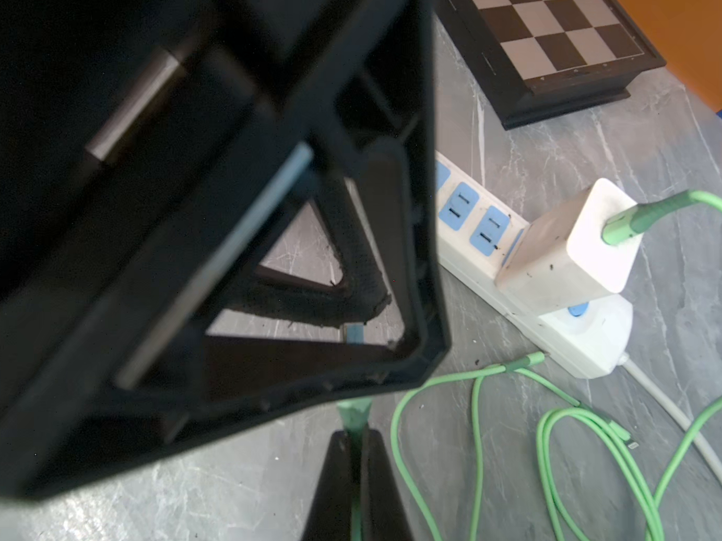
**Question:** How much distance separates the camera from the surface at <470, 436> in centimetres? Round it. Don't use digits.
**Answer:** twenty-one centimetres

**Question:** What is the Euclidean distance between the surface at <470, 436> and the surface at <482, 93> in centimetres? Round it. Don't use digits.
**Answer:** twenty-six centimetres

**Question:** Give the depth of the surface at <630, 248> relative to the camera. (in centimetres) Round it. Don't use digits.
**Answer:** seventeen centimetres

